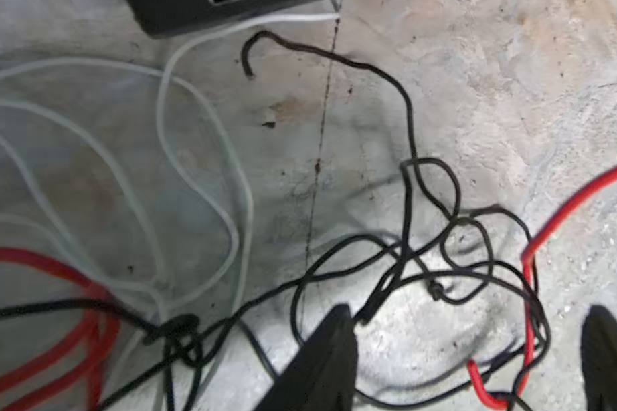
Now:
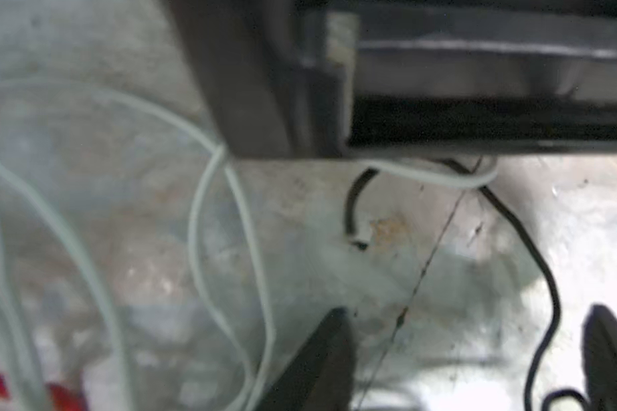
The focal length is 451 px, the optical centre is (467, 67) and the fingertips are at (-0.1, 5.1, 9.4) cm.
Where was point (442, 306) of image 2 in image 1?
[344, 149]
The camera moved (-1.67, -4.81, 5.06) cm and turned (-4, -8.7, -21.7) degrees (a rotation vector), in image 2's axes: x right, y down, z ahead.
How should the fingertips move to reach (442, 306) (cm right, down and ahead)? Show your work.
In image 1: (344, 149)
Lens distortion: small
With the camera's turn undone = (344, 149) rotated by (4, 8.7, 21.7) degrees = (399, 79)
Parallax in y = 79 − 306 = -227 px
Pixels from centre = 79 − 67 = 12 px
Depth = (focal length × move down − pixels from centre × move ahead) / parallax = (451 × (-4.81) − 12 × 5.06) / (-227) = (-2169.31 − 60.72) / (-227) = -2230.03 / (-227) = 9.8 cm
Right of the camera ≈ -0.5 cm
Down from the camera ≈ 4.9 cm
Offset = (right, down, depth) − fingertips = (-0.5, 4.9, 9.8) − (-0.1, 5.1, 9.4) = (-0.4, -0.2, 0.4) cm
Between the fingers? yes
